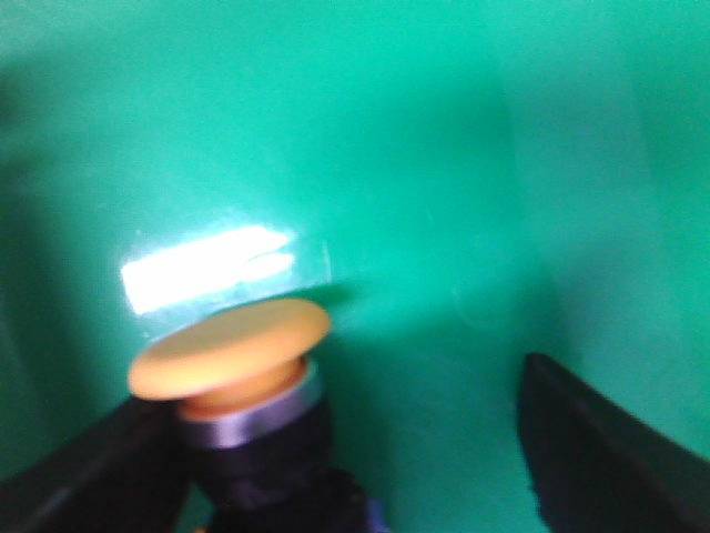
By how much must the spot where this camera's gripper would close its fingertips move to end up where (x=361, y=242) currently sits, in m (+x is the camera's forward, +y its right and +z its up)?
(0.005, -0.001, 0.034)

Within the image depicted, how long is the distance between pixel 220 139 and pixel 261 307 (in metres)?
0.038

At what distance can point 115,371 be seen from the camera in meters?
0.121

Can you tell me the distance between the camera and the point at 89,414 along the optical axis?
0.399 ft

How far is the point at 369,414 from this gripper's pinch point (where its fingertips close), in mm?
8

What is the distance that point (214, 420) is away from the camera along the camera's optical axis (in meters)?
0.092

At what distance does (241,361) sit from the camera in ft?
0.300

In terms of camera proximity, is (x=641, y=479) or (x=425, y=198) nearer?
(x=641, y=479)

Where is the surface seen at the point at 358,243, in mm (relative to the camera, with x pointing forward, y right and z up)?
(121, 2, 2)

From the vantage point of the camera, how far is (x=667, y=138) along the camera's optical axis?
4.82 inches

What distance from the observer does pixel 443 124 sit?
0.121 meters

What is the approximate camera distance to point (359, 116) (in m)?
0.120

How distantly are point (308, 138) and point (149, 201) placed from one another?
0.038 m

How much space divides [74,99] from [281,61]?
4.5 centimetres

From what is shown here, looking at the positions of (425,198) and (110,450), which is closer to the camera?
(110,450)

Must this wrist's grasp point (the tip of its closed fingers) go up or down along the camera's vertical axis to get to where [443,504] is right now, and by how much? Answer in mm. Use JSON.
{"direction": "down", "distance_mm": 25}

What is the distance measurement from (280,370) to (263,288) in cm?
2.7

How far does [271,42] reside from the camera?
0.120 metres

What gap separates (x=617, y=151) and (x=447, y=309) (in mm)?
51

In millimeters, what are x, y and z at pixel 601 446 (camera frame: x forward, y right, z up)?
(82, 37, -29)

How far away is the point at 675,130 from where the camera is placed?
0.402 ft

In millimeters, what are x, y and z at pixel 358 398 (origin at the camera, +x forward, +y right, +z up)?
(123, 2, -32)

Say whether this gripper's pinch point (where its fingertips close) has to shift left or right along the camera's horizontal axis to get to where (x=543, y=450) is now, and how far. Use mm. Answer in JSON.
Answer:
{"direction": "right", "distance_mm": 33}

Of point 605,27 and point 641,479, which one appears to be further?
point 605,27

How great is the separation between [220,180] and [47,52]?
0.150 ft
